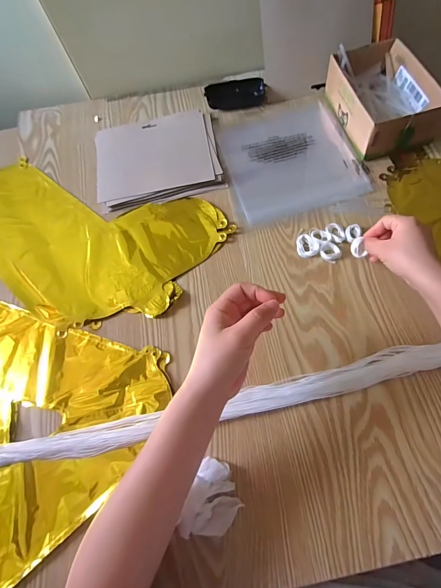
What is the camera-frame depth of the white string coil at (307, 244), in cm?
47.4
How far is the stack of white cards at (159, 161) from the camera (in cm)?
56.9
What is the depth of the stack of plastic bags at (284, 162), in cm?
56.0
